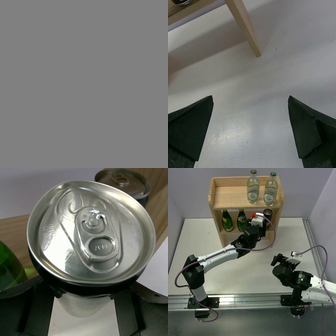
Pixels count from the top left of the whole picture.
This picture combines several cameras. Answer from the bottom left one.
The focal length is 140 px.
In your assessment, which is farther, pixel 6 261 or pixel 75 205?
pixel 6 261

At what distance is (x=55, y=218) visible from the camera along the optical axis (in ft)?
0.305

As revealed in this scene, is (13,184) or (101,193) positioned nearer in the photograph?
(101,193)

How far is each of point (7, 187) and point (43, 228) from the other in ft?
1.265

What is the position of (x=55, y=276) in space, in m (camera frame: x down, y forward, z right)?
(0.014, 0.078, -0.016)

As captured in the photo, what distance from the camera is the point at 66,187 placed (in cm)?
10.3

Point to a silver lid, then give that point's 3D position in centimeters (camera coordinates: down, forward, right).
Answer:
[91,234], at (-1.1, 8.8, 0.5)

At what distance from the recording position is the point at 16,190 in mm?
401

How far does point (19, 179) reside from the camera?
379 mm

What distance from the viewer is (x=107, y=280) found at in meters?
0.080

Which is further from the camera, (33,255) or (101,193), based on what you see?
(101,193)

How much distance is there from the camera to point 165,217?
0.161 metres

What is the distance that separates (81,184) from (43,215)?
3.8 cm

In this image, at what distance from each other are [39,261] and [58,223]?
28mm

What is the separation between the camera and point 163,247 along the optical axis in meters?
0.534

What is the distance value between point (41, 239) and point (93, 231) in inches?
1.31

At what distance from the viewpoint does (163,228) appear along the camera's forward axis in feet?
0.552

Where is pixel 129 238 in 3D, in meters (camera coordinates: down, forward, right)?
(-0.009, 0.092, 0.031)
